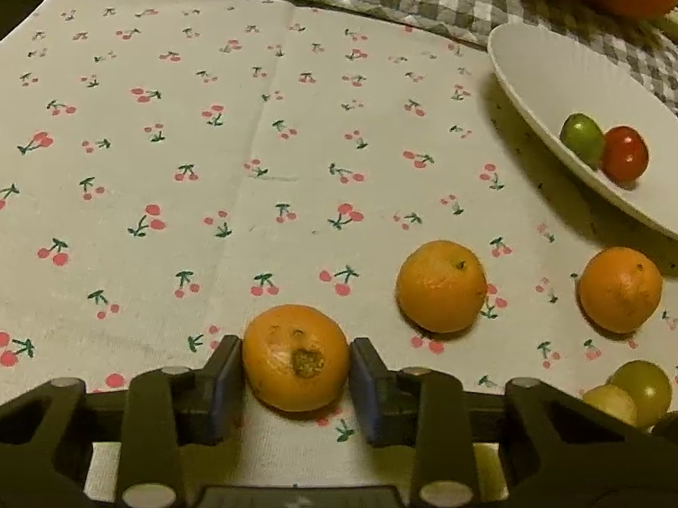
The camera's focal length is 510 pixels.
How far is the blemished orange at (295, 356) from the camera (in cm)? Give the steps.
Real span ≈ 3.3 cm
Edges: (295, 305), (295, 414)
Apparent span = 414 − 305 = 109 px
Distance from the camera = focal length × real span ÷ apparent span = 510 × 3.3 ÷ 109 = 15.4 cm
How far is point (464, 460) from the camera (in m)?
0.070
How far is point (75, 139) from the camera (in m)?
0.222
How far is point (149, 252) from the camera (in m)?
0.190
